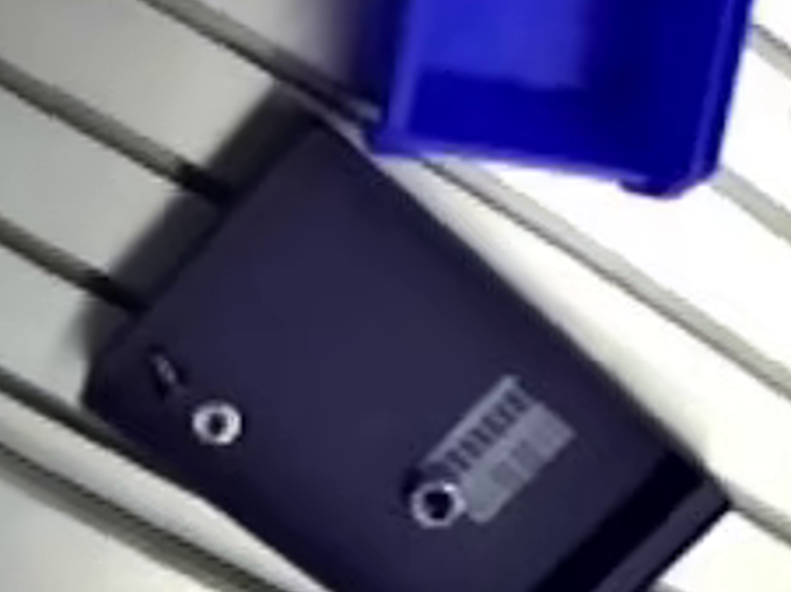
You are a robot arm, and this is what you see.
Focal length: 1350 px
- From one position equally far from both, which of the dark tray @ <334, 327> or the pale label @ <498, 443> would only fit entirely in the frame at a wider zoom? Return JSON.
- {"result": "the dark tray"}
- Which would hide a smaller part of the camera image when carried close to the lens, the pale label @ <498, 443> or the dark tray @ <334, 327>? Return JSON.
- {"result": "the pale label"}
